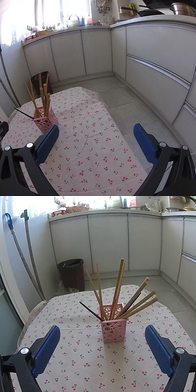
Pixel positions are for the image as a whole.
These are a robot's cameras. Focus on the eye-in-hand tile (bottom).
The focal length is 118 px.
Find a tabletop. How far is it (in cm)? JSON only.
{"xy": [84, 371], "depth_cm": 27.0}
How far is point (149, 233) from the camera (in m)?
1.080
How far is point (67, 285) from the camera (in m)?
1.066
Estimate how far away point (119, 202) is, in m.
1.197
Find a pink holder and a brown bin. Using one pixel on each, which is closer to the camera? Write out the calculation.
Pink holder: pixel (114, 330), depth ~ 31.7 cm
Brown bin: pixel (71, 274), depth ~ 99.5 cm
Compare the depths: 31.7 < 99.5
Closer: pink holder
